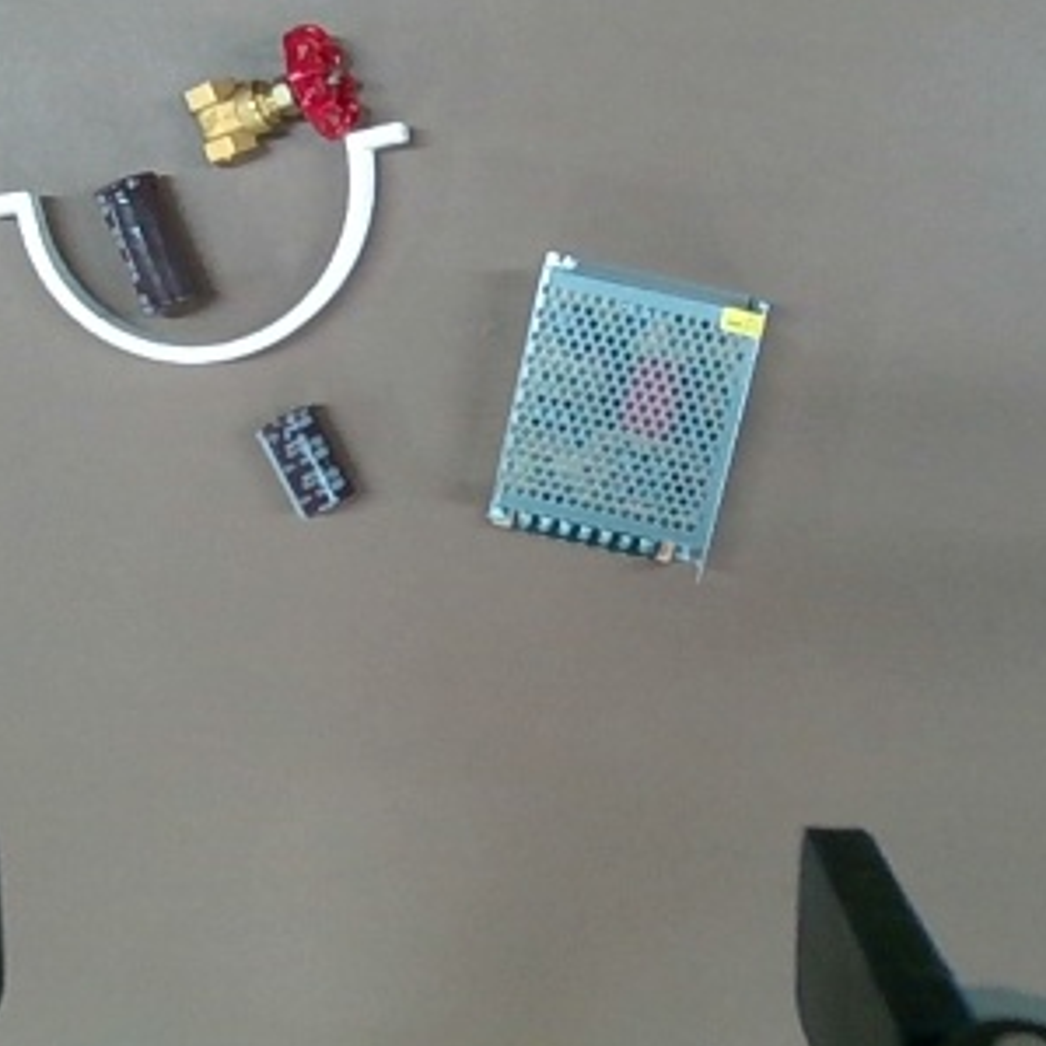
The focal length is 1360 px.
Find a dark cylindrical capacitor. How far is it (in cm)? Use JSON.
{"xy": [134, 201], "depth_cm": 60.8}
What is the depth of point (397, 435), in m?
0.65
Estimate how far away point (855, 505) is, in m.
0.65
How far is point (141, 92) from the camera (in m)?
0.63
